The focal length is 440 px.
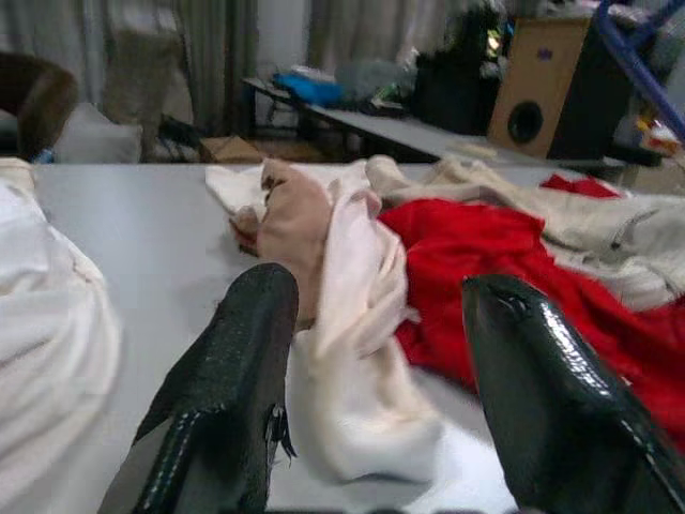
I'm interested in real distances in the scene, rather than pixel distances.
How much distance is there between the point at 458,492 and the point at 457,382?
0.083 meters

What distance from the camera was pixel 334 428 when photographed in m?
0.218

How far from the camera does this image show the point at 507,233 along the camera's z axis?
0.385 m

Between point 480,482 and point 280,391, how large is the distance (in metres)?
0.175

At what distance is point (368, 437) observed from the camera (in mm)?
217

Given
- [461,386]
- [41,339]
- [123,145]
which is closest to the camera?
[41,339]

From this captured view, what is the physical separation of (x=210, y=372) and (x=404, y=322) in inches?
10.14

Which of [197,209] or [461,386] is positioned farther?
[197,209]

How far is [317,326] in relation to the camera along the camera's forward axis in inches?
10.69

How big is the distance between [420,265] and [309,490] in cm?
18.0

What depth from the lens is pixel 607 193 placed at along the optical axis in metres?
0.698

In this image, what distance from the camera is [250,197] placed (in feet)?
1.767

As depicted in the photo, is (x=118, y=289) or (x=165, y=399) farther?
(x=118, y=289)

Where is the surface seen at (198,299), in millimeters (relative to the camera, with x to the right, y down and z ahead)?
(-115, 31, 336)

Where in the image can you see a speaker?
(529, 101)

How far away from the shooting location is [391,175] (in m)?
0.580

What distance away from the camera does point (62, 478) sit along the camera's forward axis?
0.191 m

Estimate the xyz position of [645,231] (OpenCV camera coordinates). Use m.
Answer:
(0.320, -0.030, 0.468)
